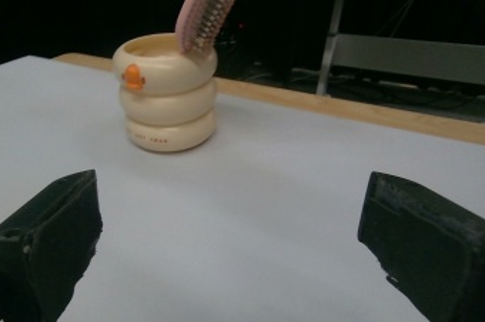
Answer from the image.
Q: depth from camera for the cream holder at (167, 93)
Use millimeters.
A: About 282 mm.
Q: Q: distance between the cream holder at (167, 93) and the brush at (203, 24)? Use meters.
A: About 0.066 m.
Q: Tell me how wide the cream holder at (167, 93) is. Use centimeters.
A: About 9.3 cm.
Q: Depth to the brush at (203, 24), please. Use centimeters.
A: About 24.8 cm.
